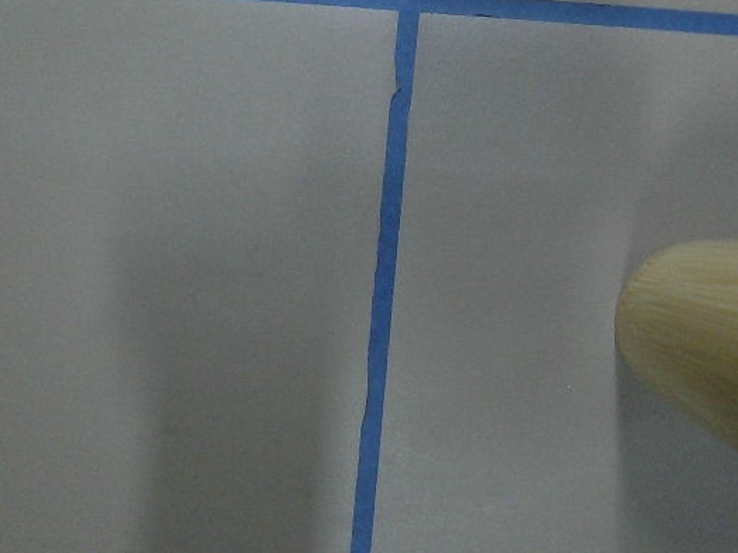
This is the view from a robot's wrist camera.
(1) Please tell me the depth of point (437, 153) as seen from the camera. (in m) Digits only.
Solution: 0.313
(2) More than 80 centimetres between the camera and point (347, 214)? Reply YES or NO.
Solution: NO
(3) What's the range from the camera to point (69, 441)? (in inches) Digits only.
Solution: 13.2
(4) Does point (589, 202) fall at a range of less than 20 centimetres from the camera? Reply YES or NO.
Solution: NO
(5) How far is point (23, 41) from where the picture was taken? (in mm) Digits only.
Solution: 324
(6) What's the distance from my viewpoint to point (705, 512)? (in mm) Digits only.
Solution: 316
